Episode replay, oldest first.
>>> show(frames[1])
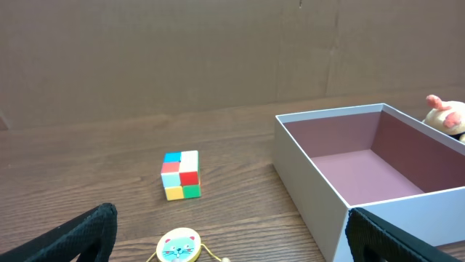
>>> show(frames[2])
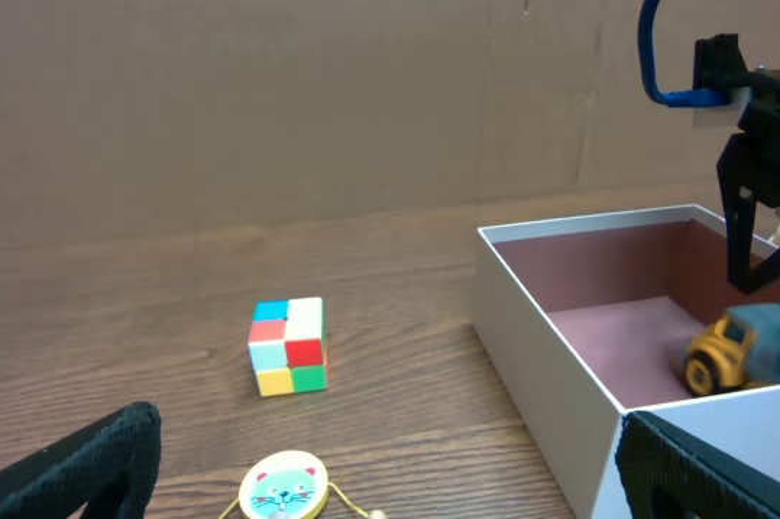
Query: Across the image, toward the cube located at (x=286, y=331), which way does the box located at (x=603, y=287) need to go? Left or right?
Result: Left
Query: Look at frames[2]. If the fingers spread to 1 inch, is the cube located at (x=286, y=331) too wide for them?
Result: Yes
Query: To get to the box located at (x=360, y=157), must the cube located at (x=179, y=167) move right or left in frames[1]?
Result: Right
